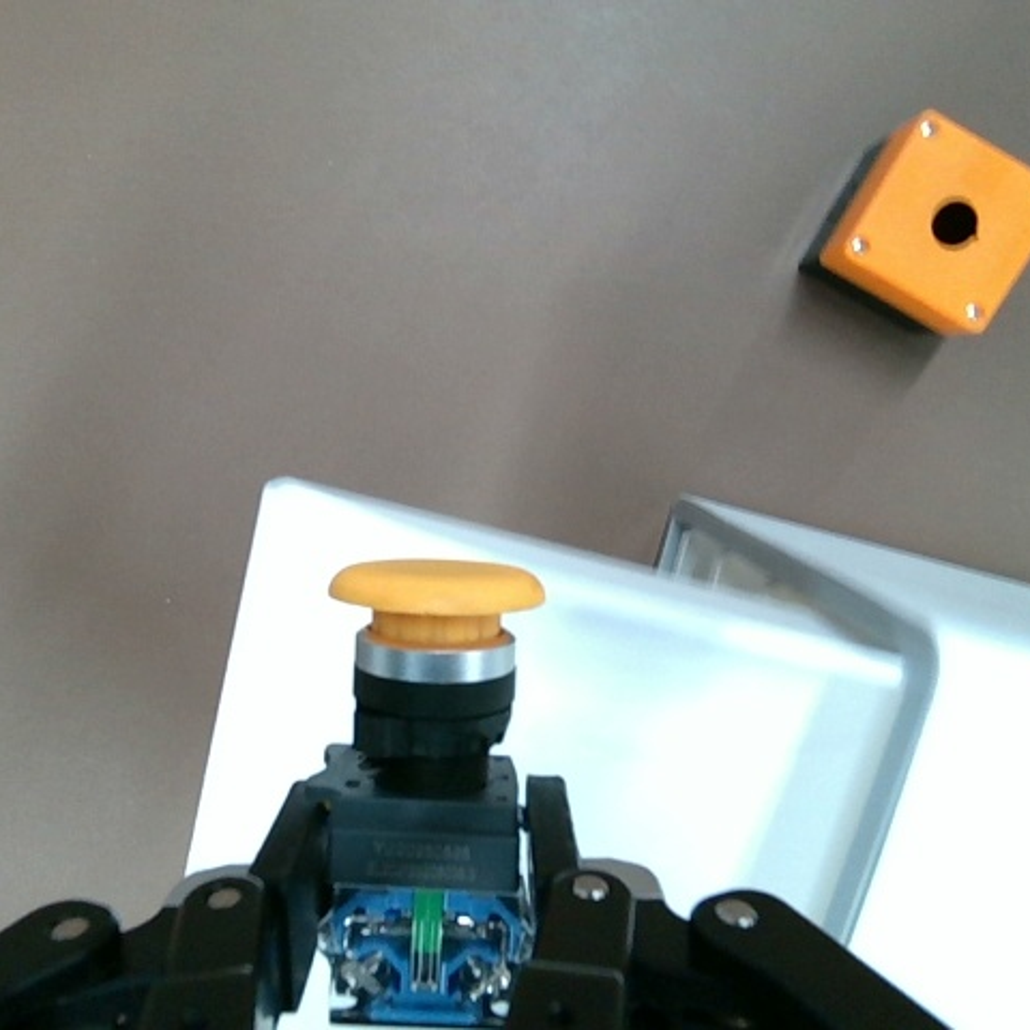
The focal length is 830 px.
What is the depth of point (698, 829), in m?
0.237
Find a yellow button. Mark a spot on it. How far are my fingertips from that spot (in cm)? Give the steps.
Where the fingertips would meet: at (427, 820), depth ~ 16.4 cm
Yellow button: at (425, 601), depth ~ 14.7 cm
Ahead = object depth - fingertip depth = 14.7 - 16.4 = -1.7 cm
Right of the fingertips ~ 0.1 cm
Down from the fingertips ~ -4.5 cm
Straight-line distance = sqrt(ahead**2 + right**2 + down**2) = sqrt((-1.7)**2 + 0.1**2 + (-4.5)**2) = 4.8 cm
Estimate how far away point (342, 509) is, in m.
0.249
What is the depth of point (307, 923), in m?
0.134
